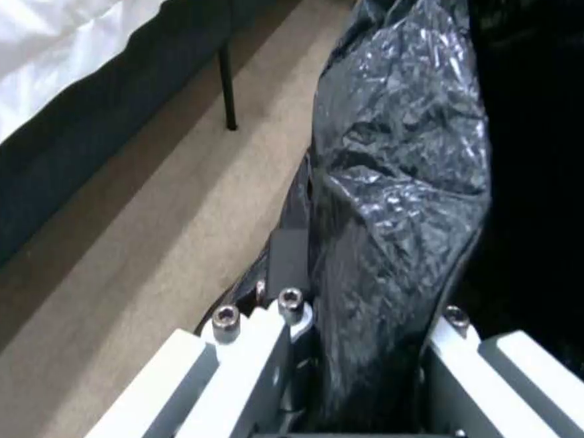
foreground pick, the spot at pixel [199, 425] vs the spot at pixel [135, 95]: spot at pixel [199, 425]
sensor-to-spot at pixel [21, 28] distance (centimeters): 30.2
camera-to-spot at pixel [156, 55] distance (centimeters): 51.1
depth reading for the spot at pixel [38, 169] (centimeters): 38.2
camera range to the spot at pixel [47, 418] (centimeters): 46.5
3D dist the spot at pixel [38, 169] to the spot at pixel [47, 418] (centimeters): 28.5
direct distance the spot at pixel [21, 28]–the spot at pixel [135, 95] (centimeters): 19.1
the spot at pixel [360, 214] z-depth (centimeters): 8.7
